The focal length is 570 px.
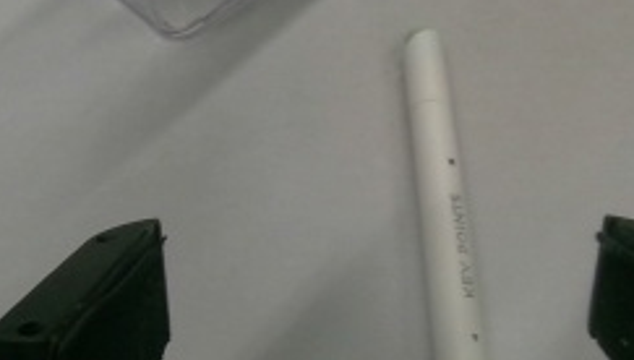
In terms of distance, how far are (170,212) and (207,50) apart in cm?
5.8

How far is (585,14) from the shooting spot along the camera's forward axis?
19.3cm

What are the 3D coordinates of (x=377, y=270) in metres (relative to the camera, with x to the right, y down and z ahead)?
(0.016, 0.025, 0.152)

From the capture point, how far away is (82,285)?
0.241 feet

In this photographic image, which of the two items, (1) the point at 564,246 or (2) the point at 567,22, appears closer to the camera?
(1) the point at 564,246

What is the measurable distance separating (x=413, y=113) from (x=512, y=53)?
0.047 metres

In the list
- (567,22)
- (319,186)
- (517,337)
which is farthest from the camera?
(567,22)

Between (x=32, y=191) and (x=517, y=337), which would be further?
(x=32, y=191)

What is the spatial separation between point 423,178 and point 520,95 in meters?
0.049

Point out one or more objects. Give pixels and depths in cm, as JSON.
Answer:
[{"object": "white pen", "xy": [452, 283], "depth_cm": 13.8}]

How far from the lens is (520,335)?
5.65 inches

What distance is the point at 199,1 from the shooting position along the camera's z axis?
0.195 metres

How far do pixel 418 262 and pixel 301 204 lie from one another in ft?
0.120

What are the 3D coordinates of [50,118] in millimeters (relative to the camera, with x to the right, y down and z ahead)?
(-82, -19, 177)

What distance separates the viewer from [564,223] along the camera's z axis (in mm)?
158

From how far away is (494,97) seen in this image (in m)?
0.178

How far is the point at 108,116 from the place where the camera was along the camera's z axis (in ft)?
0.581

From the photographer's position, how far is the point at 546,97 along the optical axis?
0.583 ft
